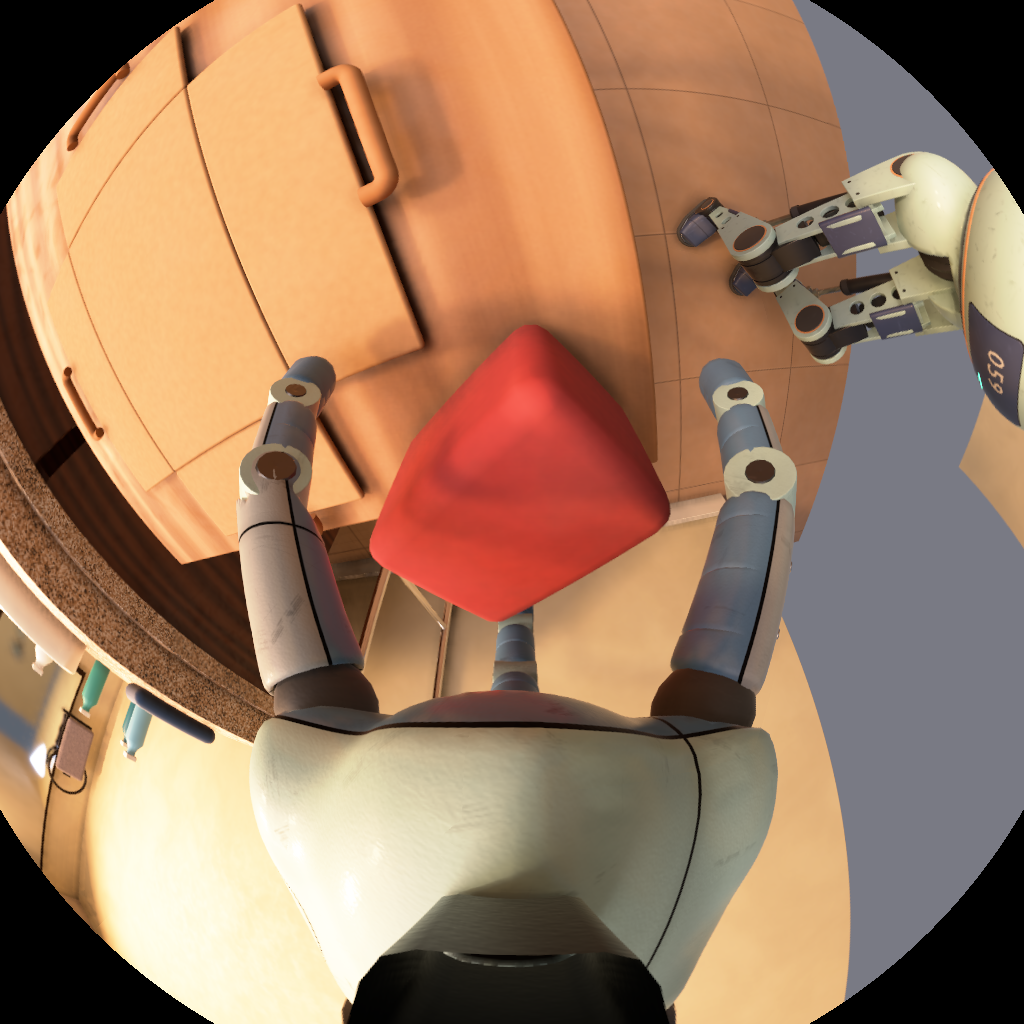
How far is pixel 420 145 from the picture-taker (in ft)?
0.24

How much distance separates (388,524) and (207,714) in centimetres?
73.8

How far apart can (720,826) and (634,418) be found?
0.15 metres

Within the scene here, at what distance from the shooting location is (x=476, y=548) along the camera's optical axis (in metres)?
0.10

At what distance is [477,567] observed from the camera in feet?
0.34

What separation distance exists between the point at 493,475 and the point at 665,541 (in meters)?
1.18

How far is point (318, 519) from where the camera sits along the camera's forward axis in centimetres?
17.6

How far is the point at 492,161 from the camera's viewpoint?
78mm

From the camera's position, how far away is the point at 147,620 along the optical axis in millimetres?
352

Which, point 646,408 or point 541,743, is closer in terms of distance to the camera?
point 541,743

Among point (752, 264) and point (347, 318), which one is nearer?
point (347, 318)

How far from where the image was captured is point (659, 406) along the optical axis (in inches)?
38.18

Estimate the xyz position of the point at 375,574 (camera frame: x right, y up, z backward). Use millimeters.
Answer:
(-562, -257, -1382)

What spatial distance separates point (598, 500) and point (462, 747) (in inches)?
2.76

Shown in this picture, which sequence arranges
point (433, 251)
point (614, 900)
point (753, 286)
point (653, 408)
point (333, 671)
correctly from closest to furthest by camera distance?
point (614, 900) → point (333, 671) → point (433, 251) → point (653, 408) → point (753, 286)

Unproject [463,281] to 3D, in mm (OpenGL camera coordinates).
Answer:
(-17, 83, -109)

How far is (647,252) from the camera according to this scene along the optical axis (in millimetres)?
676

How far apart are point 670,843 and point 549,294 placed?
14.3 centimetres

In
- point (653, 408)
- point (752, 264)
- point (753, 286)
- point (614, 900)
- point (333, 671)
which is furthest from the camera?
point (753, 286)

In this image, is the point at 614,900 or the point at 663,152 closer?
the point at 614,900

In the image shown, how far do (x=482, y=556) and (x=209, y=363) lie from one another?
156 mm

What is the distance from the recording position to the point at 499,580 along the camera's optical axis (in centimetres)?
10.8

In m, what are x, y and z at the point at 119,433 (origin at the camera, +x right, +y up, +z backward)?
(-0.265, 0.053, -0.131)
